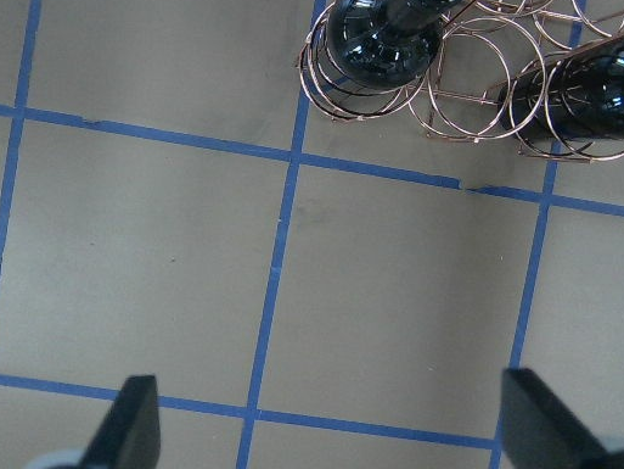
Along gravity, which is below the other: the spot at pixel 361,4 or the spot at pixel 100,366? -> the spot at pixel 100,366
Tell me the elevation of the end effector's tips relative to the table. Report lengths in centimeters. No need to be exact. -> 35 centimetres
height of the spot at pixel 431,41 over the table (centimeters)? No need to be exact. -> 18 centimetres
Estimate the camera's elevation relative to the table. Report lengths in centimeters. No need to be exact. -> 51 centimetres
